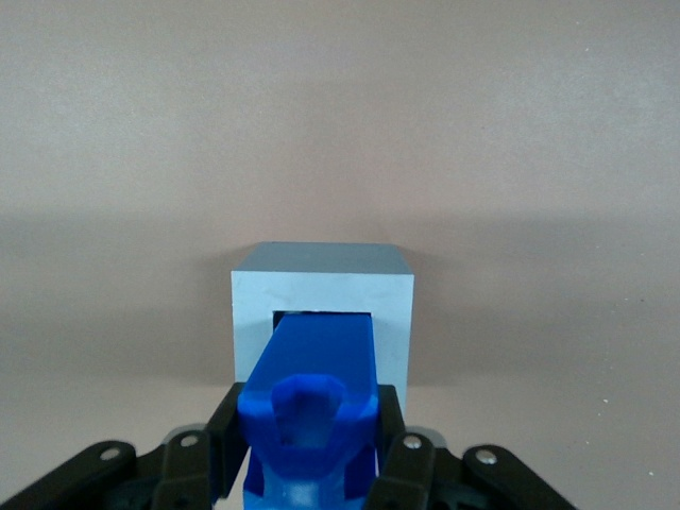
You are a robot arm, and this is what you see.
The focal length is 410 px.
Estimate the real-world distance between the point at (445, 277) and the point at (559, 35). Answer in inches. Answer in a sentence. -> The Euclidean distance from the point at (445, 277) to the point at (559, 35) measures 6.7 in.
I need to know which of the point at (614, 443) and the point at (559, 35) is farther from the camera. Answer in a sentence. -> Between the point at (614, 443) and the point at (559, 35), the more distant from the lens is the point at (614, 443).
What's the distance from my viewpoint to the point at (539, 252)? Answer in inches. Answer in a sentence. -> The range from the camera to the point at (539, 252) is 11.1 in.
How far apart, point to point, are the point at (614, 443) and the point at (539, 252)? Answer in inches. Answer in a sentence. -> Going straight from the point at (614, 443) to the point at (539, 252) covers 6.7 in.
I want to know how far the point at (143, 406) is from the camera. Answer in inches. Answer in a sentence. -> Judging by eye, the point at (143, 406) is 11.7 in from the camera.
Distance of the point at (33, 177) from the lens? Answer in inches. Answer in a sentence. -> The camera is separated from the point at (33, 177) by 10.3 in.
